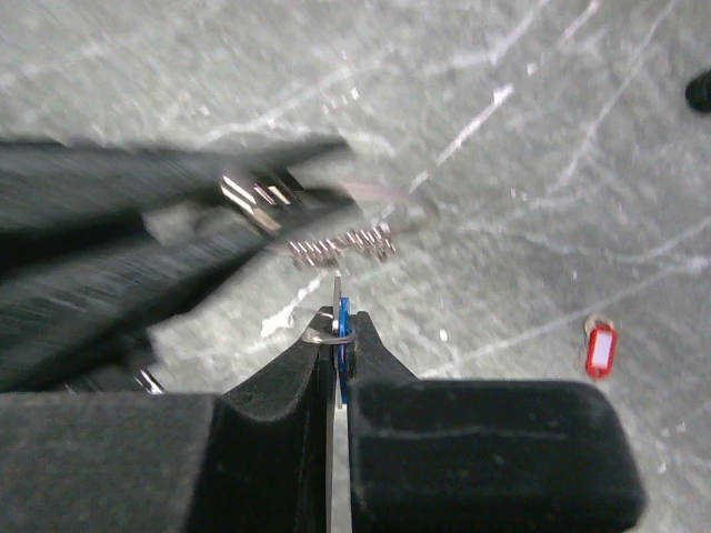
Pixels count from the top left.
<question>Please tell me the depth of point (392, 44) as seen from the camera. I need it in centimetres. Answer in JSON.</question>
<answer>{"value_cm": 41.0}</answer>
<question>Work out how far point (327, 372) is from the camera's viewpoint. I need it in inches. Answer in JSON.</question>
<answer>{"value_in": 3.6}</answer>
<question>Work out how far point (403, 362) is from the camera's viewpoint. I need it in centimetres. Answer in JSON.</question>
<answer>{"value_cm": 40.0}</answer>
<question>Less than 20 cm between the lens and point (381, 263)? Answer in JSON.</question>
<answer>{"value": false}</answer>
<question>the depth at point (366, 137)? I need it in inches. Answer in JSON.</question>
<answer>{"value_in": 16.1}</answer>
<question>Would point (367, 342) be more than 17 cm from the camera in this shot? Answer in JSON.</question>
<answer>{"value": false}</answer>
